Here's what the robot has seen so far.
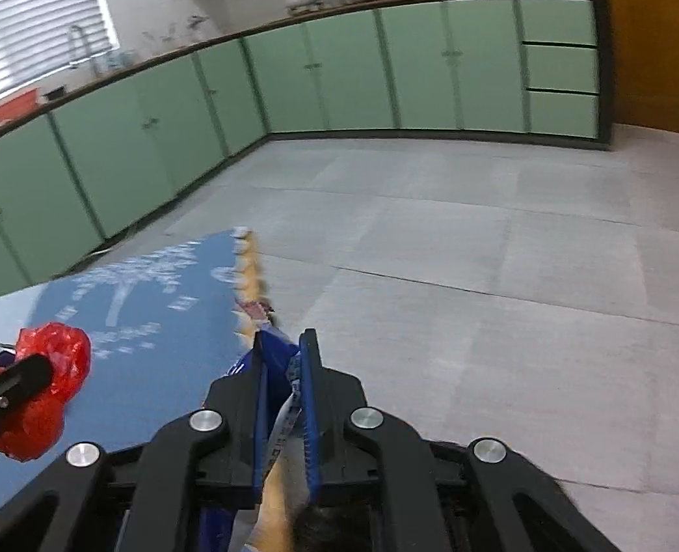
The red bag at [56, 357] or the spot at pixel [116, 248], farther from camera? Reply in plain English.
In this photo, of the red bag at [56, 357] and the spot at pixel [116, 248], the more distant one is the spot at pixel [116, 248].
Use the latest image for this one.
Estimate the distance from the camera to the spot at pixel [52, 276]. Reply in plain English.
From where the picture was taken, the spot at pixel [52, 276] is about 1.46 m away.
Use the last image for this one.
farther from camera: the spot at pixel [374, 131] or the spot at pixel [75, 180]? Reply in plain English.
Comparing the spot at pixel [75, 180] and the spot at pixel [374, 131], the more distant object is the spot at pixel [374, 131].
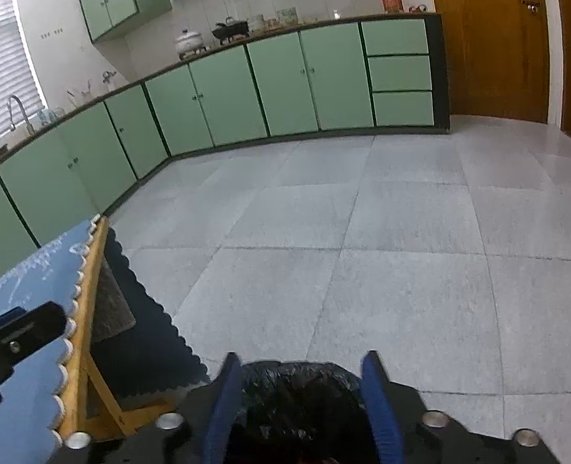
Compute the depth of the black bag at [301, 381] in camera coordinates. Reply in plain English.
As far as I can tell, the black bag at [301, 381] is 0.39 m from the camera.
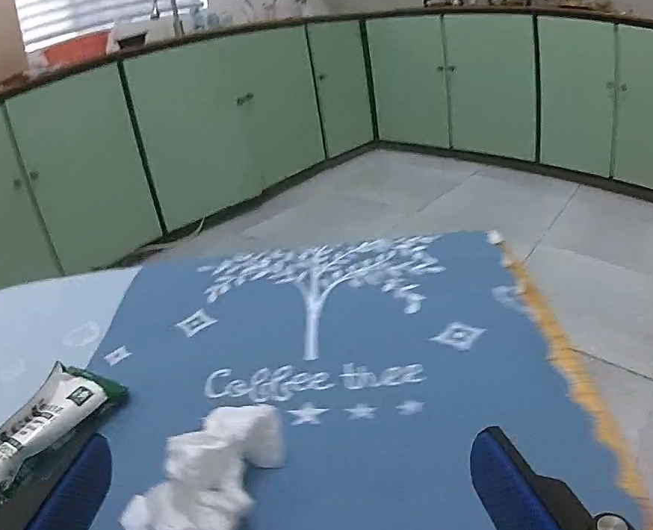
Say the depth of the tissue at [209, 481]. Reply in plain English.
The picture puts the tissue at [209, 481] at a depth of 0.17 m.
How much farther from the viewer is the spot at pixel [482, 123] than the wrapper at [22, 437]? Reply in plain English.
The spot at pixel [482, 123] is more remote from the camera than the wrapper at [22, 437] by 1.87 m.
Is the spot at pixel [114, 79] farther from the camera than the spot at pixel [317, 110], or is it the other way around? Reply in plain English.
In terms of distance to the camera, between the spot at pixel [114, 79] and the spot at pixel [317, 110] the larger belongs to the spot at pixel [317, 110].
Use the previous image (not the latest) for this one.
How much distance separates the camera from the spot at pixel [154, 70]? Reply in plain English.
The distance between the lens and the spot at pixel [154, 70] is 2.69 m.
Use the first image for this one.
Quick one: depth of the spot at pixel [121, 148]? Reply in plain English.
The depth at the spot at pixel [121, 148] is 1.64 m.
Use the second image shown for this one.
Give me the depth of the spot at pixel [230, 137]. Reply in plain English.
The distance from the camera to the spot at pixel [230, 137] is 2.32 m.
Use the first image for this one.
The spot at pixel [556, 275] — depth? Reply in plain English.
The distance from the camera to the spot at pixel [556, 275] is 1.07 m.
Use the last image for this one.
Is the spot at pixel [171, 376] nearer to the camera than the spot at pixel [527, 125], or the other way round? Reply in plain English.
Comparing the spot at pixel [527, 125] with the spot at pixel [171, 376], the nearer to the camera is the spot at pixel [171, 376].
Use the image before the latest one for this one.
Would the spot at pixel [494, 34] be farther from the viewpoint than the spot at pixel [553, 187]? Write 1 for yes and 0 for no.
1
